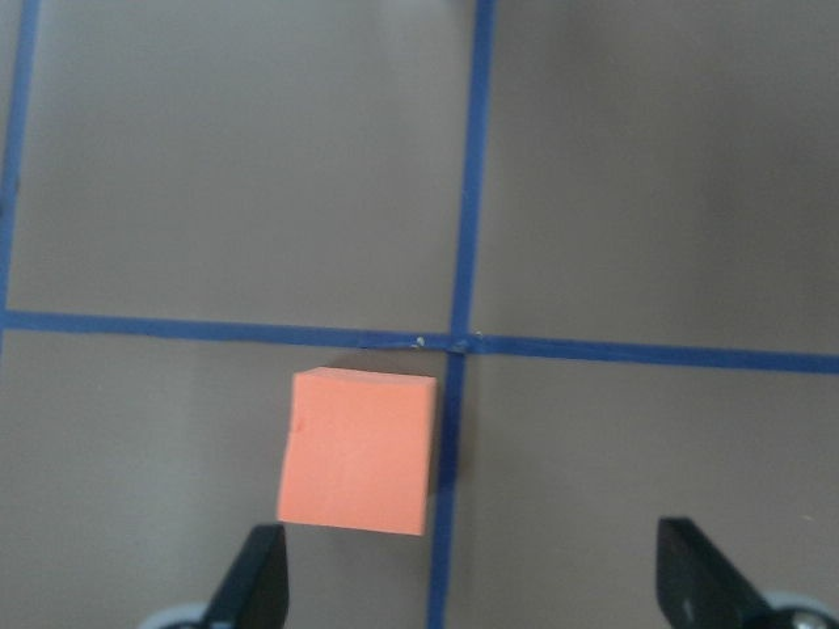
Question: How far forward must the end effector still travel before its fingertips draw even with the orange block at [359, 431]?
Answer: 8.6 cm.

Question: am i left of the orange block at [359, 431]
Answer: No.

